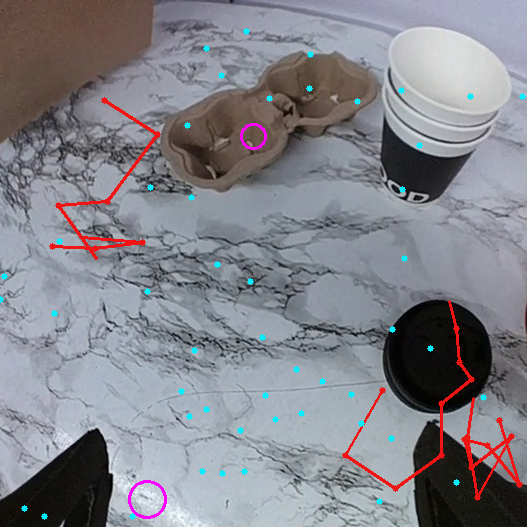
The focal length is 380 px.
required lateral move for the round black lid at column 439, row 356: right
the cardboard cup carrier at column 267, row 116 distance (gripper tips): 30.2 centimetres
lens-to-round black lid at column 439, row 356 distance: 25.3 centimetres
